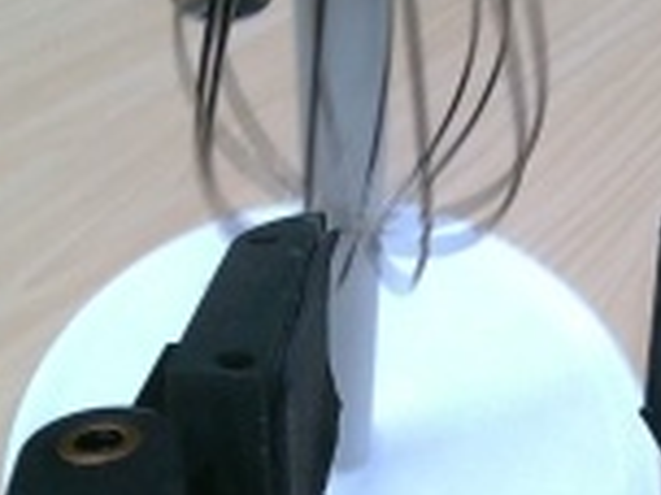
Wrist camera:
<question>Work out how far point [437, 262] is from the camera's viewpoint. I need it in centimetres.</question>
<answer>35.1 centimetres</answer>
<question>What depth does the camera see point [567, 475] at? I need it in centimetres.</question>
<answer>29.5 centimetres</answer>
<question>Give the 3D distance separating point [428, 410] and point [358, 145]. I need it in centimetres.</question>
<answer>13.9 centimetres</answer>
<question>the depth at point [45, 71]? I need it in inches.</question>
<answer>17.2 inches</answer>
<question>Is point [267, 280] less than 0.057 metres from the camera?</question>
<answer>Nope</answer>
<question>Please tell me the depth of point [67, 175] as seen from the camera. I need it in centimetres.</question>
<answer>39.6 centimetres</answer>
